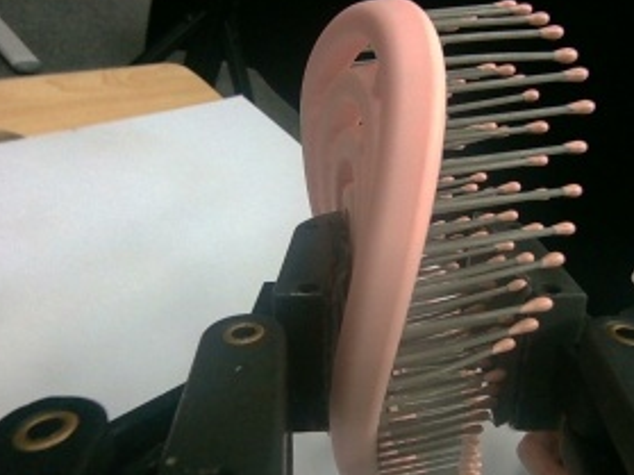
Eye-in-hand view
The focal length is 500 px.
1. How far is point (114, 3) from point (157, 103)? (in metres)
Approximately 1.607 metres
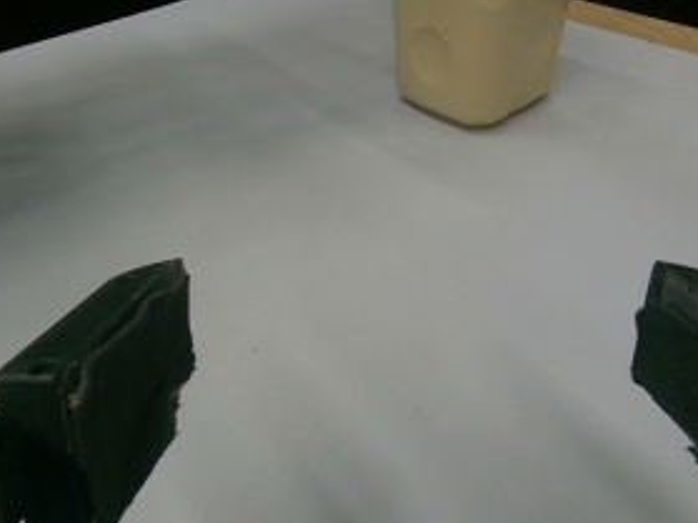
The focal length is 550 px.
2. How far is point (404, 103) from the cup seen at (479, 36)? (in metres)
Approximately 0.083 metres
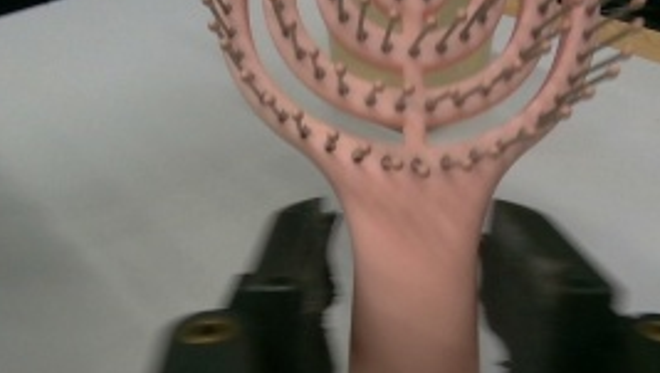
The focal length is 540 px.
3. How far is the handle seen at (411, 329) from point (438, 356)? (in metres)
Approximately 0.006 metres
